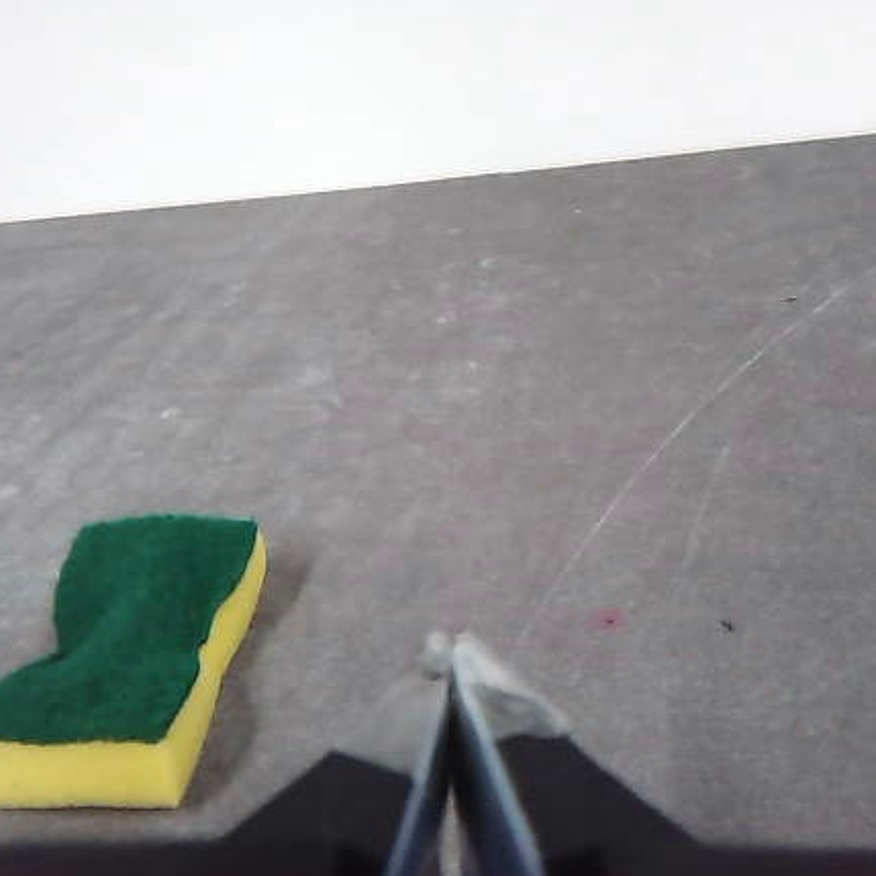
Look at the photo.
Which way should I jog the tool to line it up with the sponge at <94, 725>, left or right?
left
How far is the sponge at <94, 725> from me, looking through this camera in centimetres? Number only.
25.3
In image space from the wrist cam, does the gripper go up or down toward the sponge at <94, 725>?
down
